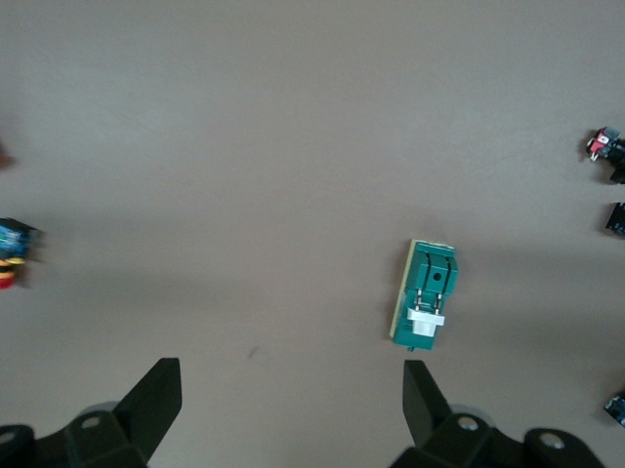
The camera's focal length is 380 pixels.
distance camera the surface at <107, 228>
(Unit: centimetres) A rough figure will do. Depth: 43 cm.
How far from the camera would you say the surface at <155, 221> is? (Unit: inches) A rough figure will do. It's 17 in away.
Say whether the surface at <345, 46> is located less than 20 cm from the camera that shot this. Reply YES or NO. NO
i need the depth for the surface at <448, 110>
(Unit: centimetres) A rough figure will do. Depth: 42 cm.
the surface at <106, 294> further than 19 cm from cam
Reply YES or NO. YES
